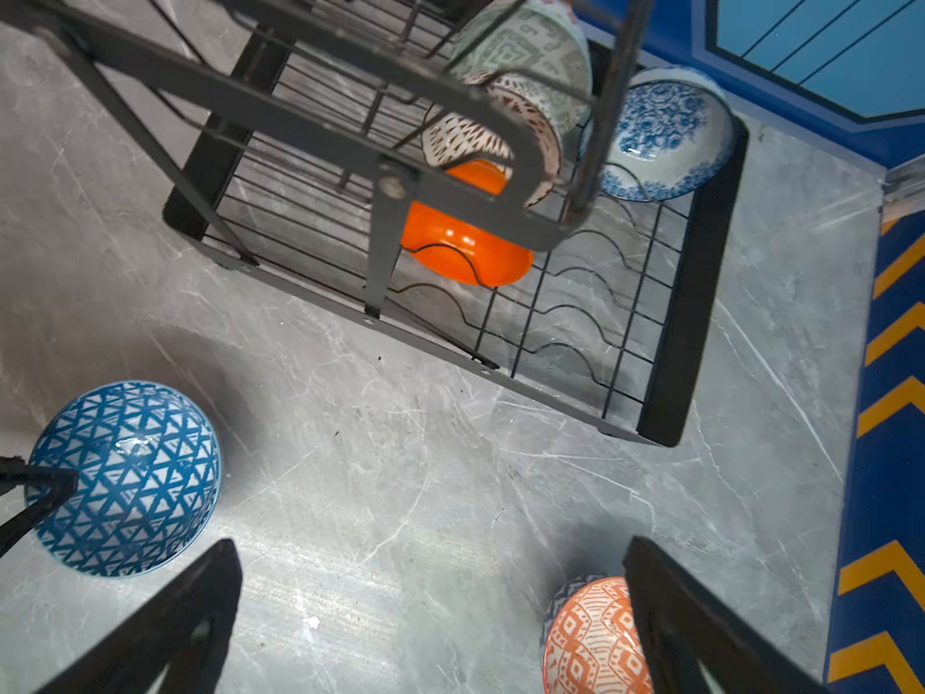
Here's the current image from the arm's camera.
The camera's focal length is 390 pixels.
In the pointing direction, the distance still to close between the jaws and the blue-floral bowl located at column 131, row 432 is 17.4 cm.
In the photo, the blue-floral bowl located at column 131, row 432 is found to the left of the gripper.
